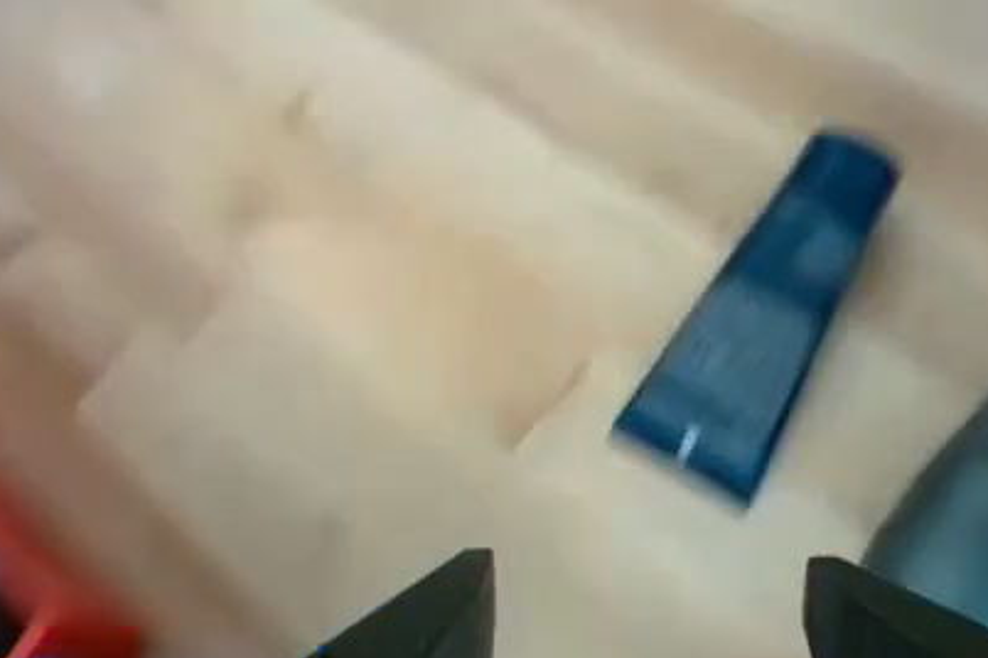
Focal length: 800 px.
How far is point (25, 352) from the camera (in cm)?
32.0
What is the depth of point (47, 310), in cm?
32.3
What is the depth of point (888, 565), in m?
0.197
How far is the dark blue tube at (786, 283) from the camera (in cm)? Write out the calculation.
True span ~ 10.7 cm
Edge pixels: (679, 468), (868, 143)
Span in pixels = sqrt((868 - 679)**2 + (468 - 143)**2) = 376 px
Distance = focal length * true span / span in pixels = 800 * 10.7 / 376 = 22.8 cm
